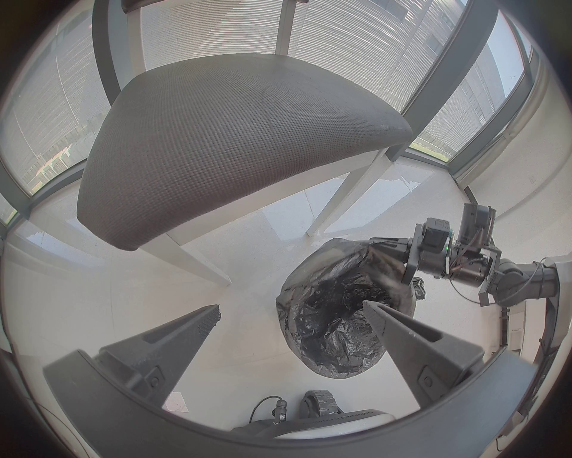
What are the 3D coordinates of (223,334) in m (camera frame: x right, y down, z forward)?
(-0.181, 0.302, 0.373)

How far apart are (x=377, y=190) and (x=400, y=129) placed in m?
0.713

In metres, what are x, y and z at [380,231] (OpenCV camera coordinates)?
(0.434, 0.008, 0.642)

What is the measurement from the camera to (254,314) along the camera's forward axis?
41.6 centimetres

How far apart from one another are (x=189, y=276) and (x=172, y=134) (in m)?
0.471

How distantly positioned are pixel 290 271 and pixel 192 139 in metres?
0.469

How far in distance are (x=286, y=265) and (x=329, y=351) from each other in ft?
0.956

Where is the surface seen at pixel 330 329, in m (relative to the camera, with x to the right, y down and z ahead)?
(0.092, 0.209, 0.280)

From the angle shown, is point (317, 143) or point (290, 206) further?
point (290, 206)

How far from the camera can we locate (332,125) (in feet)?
0.305

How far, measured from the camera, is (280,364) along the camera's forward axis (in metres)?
0.366

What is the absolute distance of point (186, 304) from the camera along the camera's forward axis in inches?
15.04

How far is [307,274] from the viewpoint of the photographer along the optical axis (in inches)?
10.27

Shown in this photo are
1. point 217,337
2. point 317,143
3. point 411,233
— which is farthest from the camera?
point 411,233

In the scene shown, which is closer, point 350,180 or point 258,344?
point 350,180

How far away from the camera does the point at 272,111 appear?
80mm

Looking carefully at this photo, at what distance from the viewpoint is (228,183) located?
7.1 cm

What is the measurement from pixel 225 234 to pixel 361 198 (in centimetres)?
62.7

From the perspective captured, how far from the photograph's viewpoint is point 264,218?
54.9cm

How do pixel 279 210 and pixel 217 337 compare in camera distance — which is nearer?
pixel 217 337

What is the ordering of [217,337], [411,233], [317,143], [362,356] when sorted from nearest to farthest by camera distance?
[317,143], [362,356], [217,337], [411,233]

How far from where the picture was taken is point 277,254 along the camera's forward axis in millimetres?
506
